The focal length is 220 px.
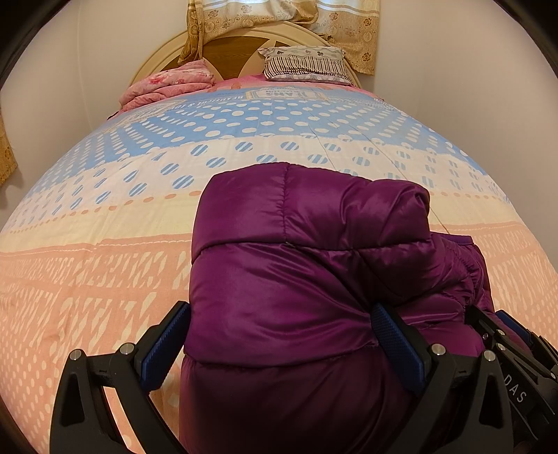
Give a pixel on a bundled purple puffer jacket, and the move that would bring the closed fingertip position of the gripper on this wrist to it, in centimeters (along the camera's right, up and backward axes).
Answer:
(296, 272), offset (0.6, 2.2, 4.5)

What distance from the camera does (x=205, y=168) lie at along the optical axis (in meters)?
0.27

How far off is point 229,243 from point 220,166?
0.697 ft

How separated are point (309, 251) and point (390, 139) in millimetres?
419

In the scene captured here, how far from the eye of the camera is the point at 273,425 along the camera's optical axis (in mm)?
61

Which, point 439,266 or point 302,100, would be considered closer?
point 439,266

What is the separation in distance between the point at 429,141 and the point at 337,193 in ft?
1.71

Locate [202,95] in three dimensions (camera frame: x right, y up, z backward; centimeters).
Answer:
(-34.1, 63.3, -73.2)

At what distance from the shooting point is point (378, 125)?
43.6 cm

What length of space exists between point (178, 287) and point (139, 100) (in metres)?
1.23

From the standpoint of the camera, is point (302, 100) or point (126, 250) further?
point (302, 100)

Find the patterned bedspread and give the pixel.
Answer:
(87, 278)

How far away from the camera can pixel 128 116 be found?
2.153ft

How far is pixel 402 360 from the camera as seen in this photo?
0.07 metres

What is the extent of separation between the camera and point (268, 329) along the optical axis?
3.08 inches

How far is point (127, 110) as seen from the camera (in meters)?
0.79

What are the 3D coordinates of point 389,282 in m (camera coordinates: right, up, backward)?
(0.051, -0.019, -0.091)

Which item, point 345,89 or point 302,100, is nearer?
point 302,100

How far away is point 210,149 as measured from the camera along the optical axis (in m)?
0.31
